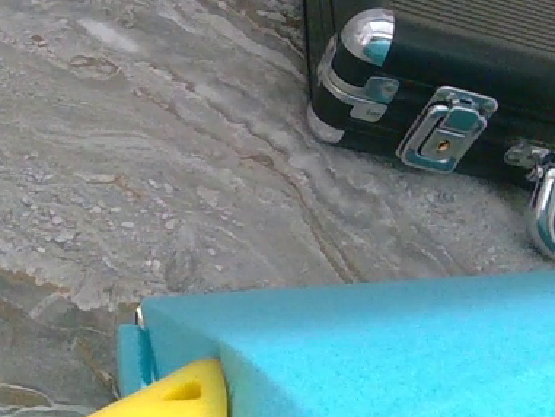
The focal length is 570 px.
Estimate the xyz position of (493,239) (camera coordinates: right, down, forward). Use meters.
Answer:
(0.093, 0.013, 0.258)

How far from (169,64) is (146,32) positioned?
0.03 meters

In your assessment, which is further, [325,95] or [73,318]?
[325,95]

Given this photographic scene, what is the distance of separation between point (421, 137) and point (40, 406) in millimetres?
174

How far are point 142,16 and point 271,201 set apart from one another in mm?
127

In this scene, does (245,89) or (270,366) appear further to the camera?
(245,89)

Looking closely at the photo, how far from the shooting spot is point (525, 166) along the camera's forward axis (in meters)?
0.26

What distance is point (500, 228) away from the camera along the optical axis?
264 millimetres

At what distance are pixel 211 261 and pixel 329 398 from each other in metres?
0.14

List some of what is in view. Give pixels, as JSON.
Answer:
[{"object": "cyan sheet", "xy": [453, 403]}]

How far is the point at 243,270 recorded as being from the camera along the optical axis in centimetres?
20.7

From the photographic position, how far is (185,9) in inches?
11.76

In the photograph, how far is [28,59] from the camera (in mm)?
240

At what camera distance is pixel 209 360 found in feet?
0.30

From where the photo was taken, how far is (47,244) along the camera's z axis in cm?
18.8

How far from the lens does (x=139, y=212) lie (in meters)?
0.21

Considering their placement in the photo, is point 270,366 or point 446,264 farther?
point 446,264

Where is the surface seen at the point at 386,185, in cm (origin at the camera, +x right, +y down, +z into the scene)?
(4.8, -1.0, 25.9)
